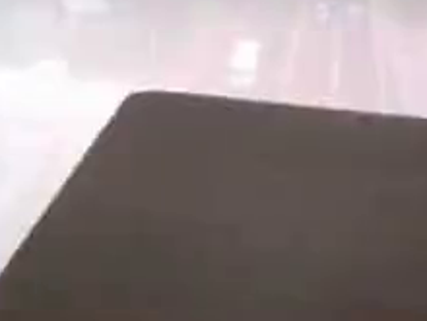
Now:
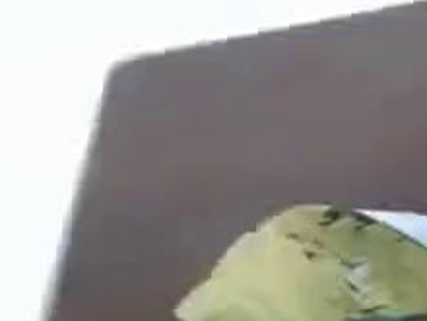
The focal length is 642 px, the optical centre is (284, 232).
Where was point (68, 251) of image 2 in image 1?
[21, 253]
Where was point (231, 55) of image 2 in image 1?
[244, 116]
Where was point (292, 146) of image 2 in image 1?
[268, 217]
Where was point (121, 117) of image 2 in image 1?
[120, 143]
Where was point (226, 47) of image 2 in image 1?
[241, 108]
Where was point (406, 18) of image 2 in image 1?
[417, 130]
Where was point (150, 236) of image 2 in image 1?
[104, 262]
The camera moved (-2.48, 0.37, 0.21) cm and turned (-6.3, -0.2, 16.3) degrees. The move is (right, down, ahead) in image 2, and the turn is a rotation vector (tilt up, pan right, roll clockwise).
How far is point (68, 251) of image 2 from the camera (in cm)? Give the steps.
In image 1: (21, 253)
Lens distortion: small
Without the rotation = (21, 253) rotated by (6.3, 0.2, -16.3) degrees = (31, 256)
Shift in x = 31 − 68 = -37 px
Pixels from centre = 31 − 284 = -253 px
Depth = (focal length × move right − pixels from centre × move ahead) / shift = (642 × (-2.48) − (-253) × 0.21) / (-37) = (-1592.16 − (-53.13)) / (-37) = -1539.03 / (-37) = 41.6 cm
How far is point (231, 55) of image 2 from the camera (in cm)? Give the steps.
In image 1: (244, 116)
Lens distortion: small
Without the rotation = (244, 116) rotated by (6.3, 0.2, -16.3) degrees = (203, 59)
Shift in x = 203 − 231 = -28 px
Pixels from centre = 203 − 284 = -81 px
Depth = (focal length × move right − pixels from centre × move ahead) / shift = (642 × (-2.48) − (-81) × 0.21) / (-28) = (-1592.16 − (-17.01)) / (-28) = -1575.15 / (-28) = 56.3 cm
